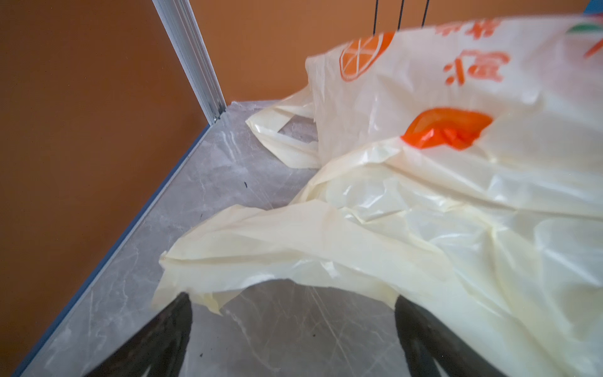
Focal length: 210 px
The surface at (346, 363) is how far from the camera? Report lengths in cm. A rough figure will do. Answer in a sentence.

The z-distance from the camera to the surface at (346, 363) is 15 cm.

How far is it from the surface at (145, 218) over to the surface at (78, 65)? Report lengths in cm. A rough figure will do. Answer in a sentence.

The estimated distance from the surface at (78, 65) to the surface at (145, 218) is 19 cm.

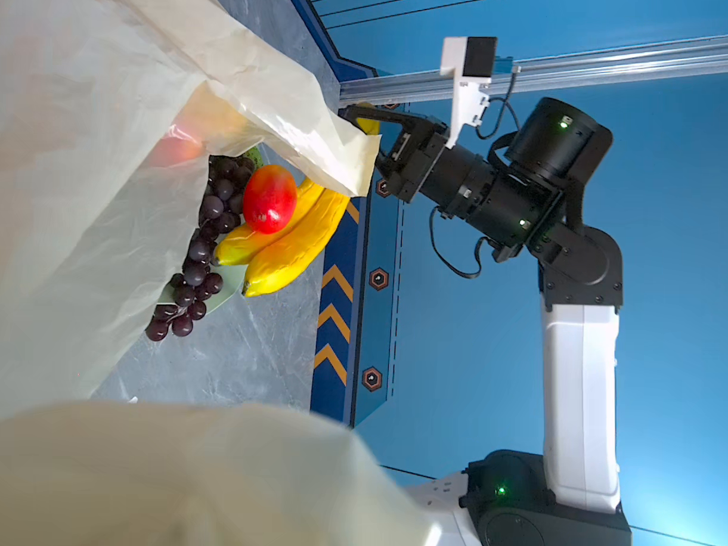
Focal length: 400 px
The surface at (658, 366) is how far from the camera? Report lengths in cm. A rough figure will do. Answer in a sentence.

The z-distance from the camera to the surface at (658, 366) is 74 cm.

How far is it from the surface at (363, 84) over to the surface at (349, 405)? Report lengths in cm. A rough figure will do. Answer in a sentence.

The estimated distance from the surface at (349, 405) to the surface at (363, 84) is 68 cm.

